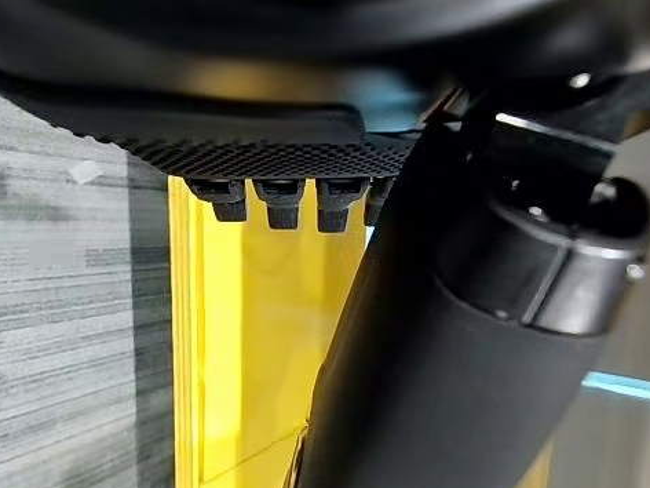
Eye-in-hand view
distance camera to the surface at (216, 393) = 22 inches
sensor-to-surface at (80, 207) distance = 24 inches
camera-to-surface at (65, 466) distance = 24 inches
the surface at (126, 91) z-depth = 2 inches
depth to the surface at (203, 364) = 22 inches
